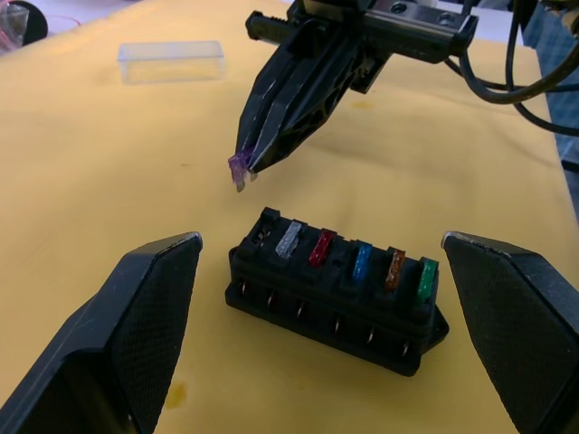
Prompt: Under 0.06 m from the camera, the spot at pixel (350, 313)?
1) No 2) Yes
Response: 1

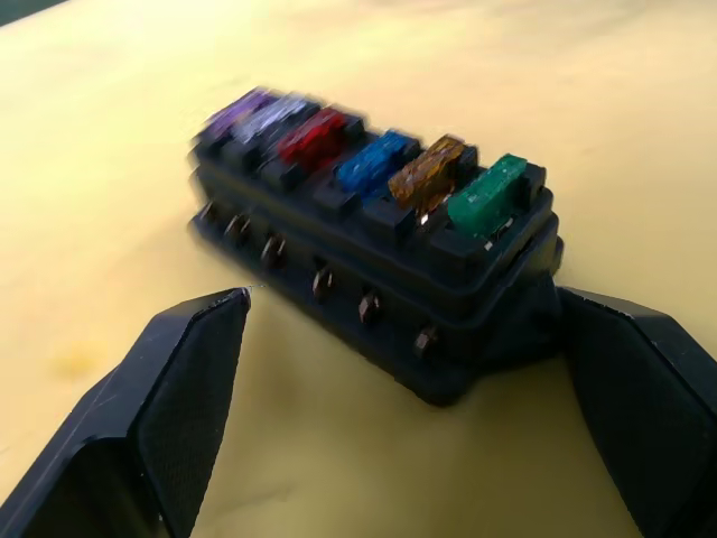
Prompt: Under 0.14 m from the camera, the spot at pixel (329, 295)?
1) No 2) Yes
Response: 2

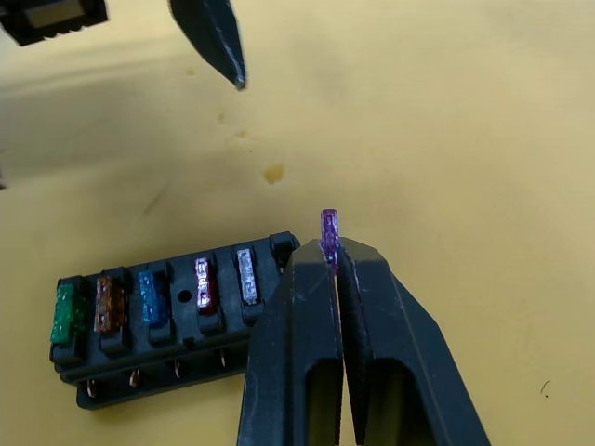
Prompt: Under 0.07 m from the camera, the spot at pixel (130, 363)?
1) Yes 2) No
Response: 2

